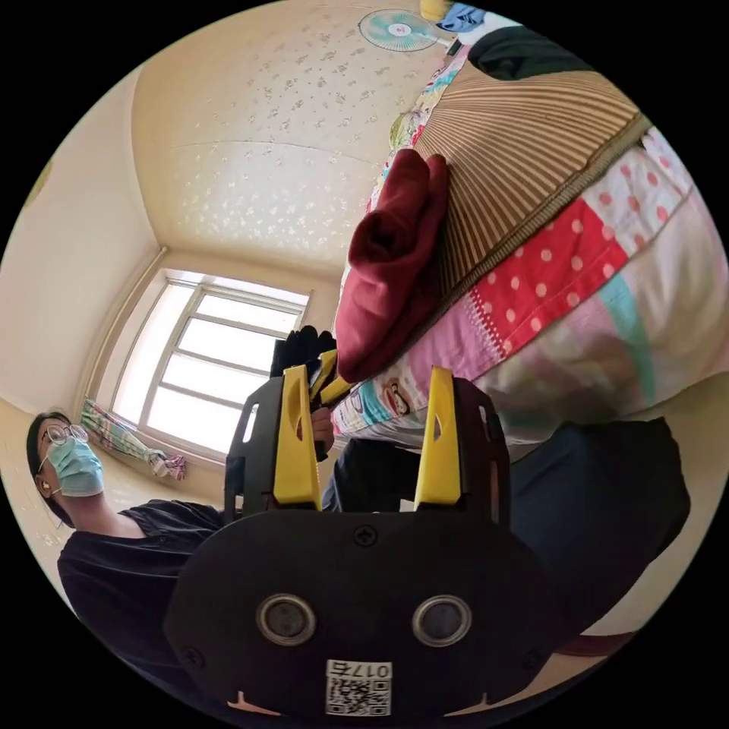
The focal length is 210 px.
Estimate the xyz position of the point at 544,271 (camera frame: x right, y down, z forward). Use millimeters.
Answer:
(122, -67, 103)

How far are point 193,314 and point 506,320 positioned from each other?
10.467ft

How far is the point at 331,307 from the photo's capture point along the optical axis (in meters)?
2.350

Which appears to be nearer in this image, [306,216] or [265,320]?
[306,216]

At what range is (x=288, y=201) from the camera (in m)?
1.529

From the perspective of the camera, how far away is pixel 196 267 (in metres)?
2.070

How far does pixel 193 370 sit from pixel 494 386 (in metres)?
2.868

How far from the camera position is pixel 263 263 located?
89.87 inches

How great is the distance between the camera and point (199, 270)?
2.080 m

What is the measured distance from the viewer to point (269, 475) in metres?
0.063

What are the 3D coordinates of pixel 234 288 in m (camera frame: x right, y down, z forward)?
(-1.711, -1.065, 2.354)

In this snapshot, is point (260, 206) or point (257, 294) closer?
point (260, 206)

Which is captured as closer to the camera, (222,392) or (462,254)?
(462,254)

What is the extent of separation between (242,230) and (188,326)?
1.393 m

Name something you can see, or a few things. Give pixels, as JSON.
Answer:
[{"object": "window", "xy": [204, 356]}, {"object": "person", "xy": [98, 547]}, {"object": "black garment", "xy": [525, 54]}, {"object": "patchwork quilt", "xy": [578, 282]}]

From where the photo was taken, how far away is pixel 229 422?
200.8 cm

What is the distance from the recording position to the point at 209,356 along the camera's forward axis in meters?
2.130

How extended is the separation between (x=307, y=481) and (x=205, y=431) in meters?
2.614
